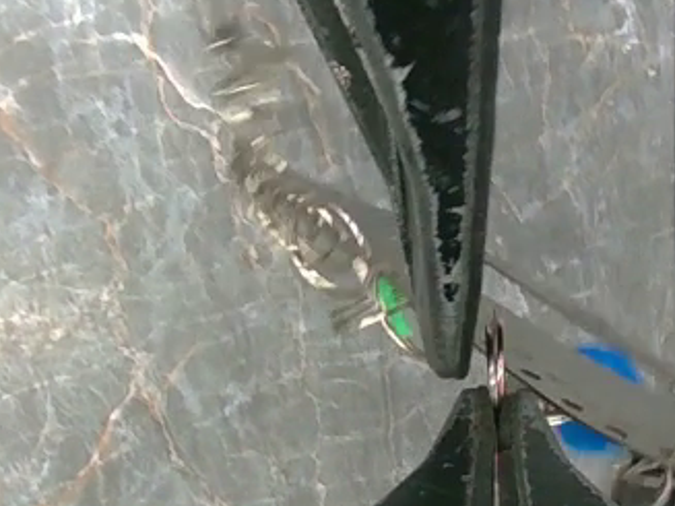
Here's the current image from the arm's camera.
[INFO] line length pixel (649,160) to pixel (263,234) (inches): 7
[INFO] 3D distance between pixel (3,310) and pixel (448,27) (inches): 11
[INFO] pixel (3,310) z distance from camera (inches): 14
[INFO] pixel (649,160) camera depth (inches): 15
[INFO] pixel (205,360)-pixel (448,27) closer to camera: pixel (448,27)
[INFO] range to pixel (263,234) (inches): 14
